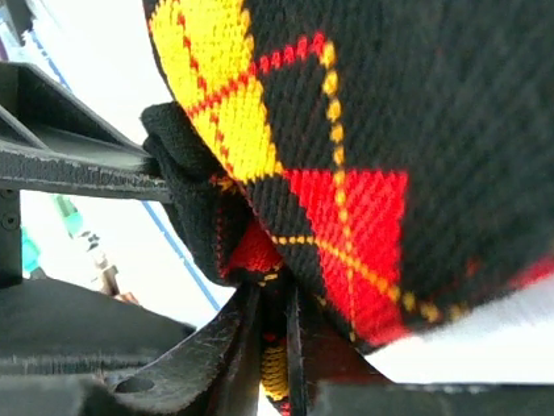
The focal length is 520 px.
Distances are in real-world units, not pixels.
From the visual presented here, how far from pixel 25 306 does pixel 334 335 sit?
0.09 metres

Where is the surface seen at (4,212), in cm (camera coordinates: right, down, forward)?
(-8.5, 0.2, 16.4)

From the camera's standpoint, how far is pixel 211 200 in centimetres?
11.9

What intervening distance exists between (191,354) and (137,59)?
14.3 cm

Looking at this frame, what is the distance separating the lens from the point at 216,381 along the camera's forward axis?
0.08 metres

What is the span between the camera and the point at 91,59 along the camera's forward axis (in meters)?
0.26

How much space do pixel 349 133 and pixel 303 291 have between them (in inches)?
1.94

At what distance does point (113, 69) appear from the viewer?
233 mm

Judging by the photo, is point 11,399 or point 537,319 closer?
point 11,399

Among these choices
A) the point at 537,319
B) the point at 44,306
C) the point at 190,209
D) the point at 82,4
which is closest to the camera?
the point at 537,319

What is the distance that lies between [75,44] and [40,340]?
0.611 ft

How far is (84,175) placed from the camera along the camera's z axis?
10.8 cm

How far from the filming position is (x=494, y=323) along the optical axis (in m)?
0.10

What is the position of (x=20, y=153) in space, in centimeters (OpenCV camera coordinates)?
(-5.2, -1.1, 10.6)

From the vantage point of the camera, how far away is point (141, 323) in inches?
5.49

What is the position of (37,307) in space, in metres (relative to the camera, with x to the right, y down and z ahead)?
(-0.066, 0.027, 0.143)

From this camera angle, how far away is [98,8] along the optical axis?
0.21 m

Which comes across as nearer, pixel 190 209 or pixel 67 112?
pixel 190 209

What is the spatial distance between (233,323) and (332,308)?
0.90 inches

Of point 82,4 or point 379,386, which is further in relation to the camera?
point 82,4

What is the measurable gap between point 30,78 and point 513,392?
15.7cm

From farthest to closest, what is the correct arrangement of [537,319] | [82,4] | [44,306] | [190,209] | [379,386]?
[82,4]
[44,306]
[190,209]
[537,319]
[379,386]

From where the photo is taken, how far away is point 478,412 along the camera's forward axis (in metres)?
0.03
